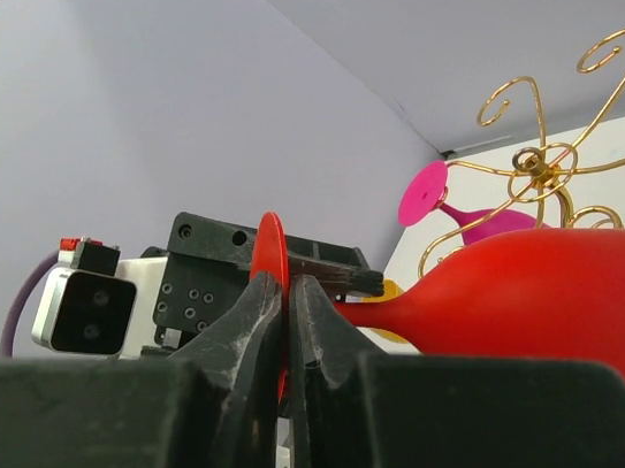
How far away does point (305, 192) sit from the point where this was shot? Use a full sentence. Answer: Point (305, 192) is at a depth of 100.4 cm.
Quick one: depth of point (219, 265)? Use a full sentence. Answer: Along the camera's viewing axis, point (219, 265) is 23.0 cm out.
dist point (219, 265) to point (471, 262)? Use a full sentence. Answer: The segment joining point (219, 265) and point (471, 262) has a length of 12.0 cm.
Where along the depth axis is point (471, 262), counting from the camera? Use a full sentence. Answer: Point (471, 262) is at a depth of 18.8 cm.
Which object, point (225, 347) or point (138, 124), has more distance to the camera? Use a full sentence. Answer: Of point (225, 347) and point (138, 124), the one farther from the camera is point (138, 124).
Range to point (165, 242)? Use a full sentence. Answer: Relative to the camera, point (165, 242) sits at a depth of 86.3 cm.
